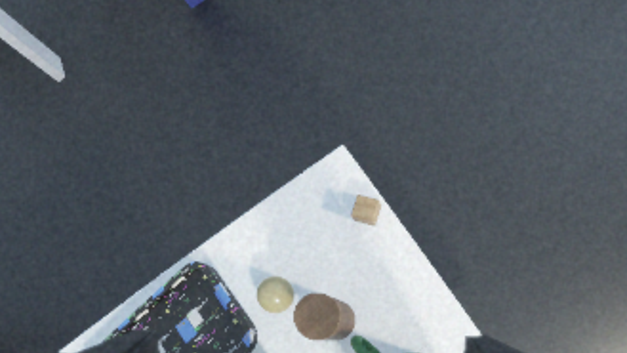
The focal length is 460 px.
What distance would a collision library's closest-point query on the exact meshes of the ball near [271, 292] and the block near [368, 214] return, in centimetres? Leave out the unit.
9.4
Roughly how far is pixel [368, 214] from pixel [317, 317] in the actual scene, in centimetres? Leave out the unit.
12.7
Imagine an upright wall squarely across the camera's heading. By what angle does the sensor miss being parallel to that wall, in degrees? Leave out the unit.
65
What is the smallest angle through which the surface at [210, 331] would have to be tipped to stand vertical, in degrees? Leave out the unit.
90
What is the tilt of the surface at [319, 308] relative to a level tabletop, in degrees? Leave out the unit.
1
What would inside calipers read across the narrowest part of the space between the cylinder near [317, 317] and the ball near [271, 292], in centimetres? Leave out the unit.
2.4
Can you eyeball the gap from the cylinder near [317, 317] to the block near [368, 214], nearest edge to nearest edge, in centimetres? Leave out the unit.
8.6
